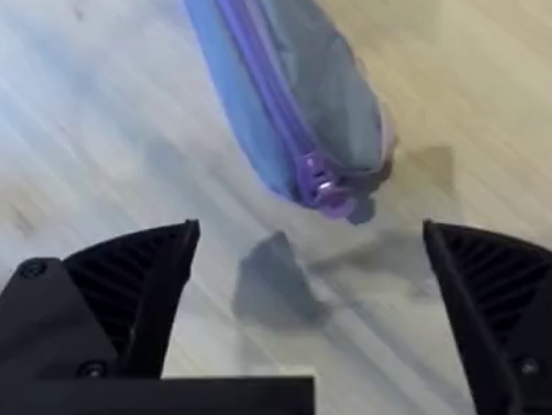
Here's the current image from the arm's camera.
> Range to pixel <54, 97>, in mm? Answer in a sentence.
Pixel <54, 97> lies at roughly 341 millimeters from the camera.
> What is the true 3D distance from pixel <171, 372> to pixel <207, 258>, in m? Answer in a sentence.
The straight-line distance between pixel <171, 372> and pixel <207, 258> is 0.076 meters.
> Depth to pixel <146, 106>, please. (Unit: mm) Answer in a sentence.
Pixel <146, 106> appears at a camera distance of 328 millimeters.
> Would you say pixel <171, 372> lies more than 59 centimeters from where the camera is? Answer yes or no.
No
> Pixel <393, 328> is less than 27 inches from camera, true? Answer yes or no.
Yes
